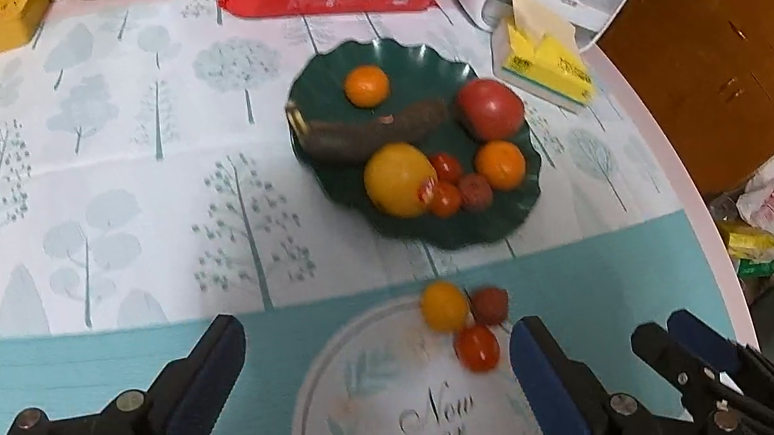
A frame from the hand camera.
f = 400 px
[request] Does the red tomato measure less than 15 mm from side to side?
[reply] No.
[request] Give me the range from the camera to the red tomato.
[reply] Approximately 253 mm.
